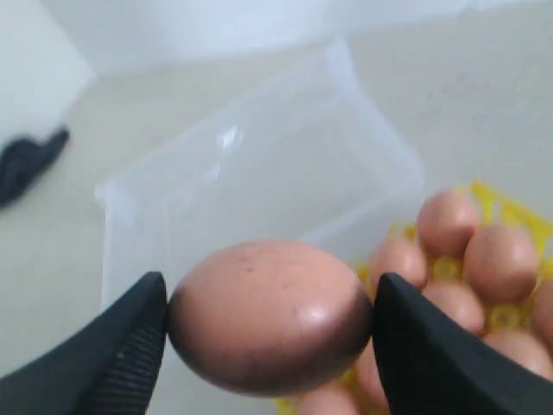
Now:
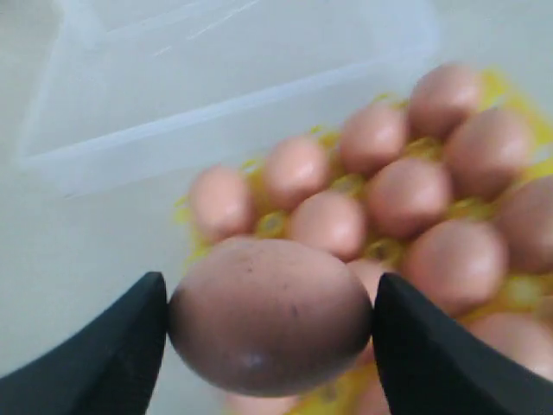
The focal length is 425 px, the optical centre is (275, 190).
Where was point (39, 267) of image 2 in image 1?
out of view
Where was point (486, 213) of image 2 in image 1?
[518, 318]
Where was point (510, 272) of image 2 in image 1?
out of view
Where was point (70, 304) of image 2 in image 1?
out of view
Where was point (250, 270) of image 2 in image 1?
moved
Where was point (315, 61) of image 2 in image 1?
[328, 197]
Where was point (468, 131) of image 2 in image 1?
[477, 246]
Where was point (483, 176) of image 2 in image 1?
[504, 283]
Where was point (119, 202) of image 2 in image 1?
hidden
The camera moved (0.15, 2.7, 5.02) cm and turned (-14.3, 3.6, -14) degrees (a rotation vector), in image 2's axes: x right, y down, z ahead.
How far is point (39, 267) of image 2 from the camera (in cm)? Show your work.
Same point in image 1: out of view, so can't triangulate
Depth ≈ 34.5 cm
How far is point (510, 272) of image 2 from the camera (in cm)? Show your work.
Same point in image 1: out of view, so can't triangulate
Depth ≈ 21.2 cm
